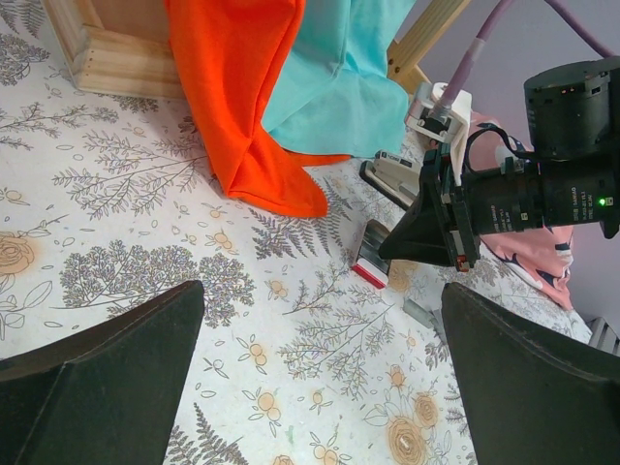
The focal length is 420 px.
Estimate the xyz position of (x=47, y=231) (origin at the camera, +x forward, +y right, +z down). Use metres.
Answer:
(0.269, -0.165, -0.001)

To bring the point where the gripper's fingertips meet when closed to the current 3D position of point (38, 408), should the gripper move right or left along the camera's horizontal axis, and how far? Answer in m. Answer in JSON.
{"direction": "left", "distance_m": 0.048}

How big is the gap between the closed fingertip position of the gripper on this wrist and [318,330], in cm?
20.4

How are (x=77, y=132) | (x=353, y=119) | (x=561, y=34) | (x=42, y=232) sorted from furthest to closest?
(x=561, y=34), (x=353, y=119), (x=77, y=132), (x=42, y=232)

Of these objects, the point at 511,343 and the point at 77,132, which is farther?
the point at 77,132

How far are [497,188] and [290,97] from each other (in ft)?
0.749

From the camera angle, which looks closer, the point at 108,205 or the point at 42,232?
the point at 42,232

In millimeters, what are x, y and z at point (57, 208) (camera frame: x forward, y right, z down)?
(281, -166, -16)

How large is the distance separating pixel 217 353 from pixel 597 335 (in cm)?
65.4

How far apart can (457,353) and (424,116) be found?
22.6 centimetres

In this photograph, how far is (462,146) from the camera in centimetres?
32.5

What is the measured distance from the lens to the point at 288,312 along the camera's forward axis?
33.7 centimetres

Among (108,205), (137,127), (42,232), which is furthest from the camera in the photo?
(137,127)

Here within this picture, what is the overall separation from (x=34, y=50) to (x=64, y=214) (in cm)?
16.1

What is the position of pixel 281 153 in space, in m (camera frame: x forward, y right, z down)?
(0.404, -0.027, -0.076)

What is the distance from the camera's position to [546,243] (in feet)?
1.910

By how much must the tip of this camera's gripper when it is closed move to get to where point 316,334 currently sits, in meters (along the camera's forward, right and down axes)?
(0.190, 0.001, 0.063)

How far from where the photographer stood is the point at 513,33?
0.701 metres

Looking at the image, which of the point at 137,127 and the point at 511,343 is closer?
the point at 511,343

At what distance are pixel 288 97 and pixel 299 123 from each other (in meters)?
0.032

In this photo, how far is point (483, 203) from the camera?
33.3 centimetres

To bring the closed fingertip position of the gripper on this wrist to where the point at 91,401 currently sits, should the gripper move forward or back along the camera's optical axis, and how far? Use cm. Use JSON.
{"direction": "back", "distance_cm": 6.7}

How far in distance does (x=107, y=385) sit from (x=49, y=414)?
18 mm

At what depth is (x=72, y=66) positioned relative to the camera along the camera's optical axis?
0.342 metres

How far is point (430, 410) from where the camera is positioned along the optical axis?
1.188 feet

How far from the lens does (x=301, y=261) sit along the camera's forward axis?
37.8 centimetres

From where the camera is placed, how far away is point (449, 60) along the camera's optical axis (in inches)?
30.57
